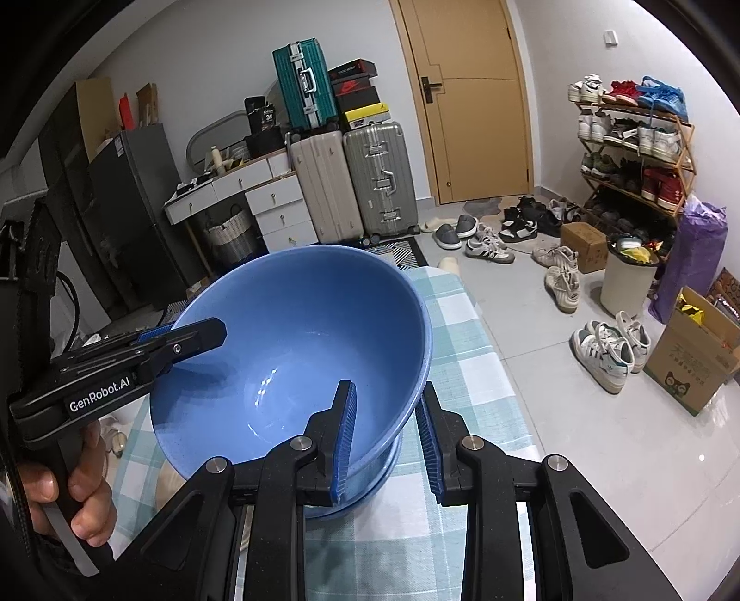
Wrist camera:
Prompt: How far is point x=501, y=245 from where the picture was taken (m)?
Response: 1.541 metres

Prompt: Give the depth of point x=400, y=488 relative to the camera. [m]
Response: 0.296 metres

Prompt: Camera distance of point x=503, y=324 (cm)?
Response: 114.2 centimetres

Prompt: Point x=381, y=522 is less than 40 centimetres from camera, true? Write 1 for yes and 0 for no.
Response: 1

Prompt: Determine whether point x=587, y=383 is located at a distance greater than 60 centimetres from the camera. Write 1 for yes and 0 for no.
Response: 1

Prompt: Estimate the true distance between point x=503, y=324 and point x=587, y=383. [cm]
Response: 45.1 centimetres

